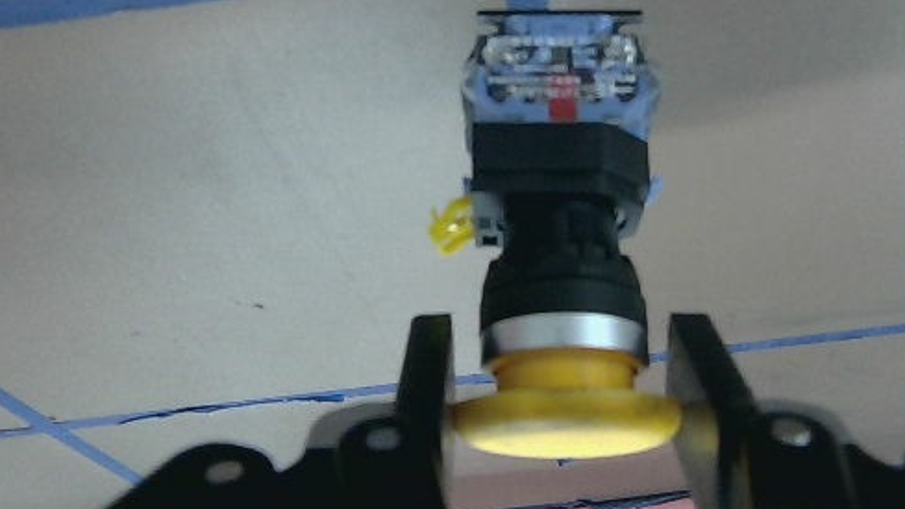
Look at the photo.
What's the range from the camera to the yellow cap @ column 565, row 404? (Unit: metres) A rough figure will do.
0.13 metres
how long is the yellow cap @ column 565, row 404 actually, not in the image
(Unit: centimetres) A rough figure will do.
3 centimetres
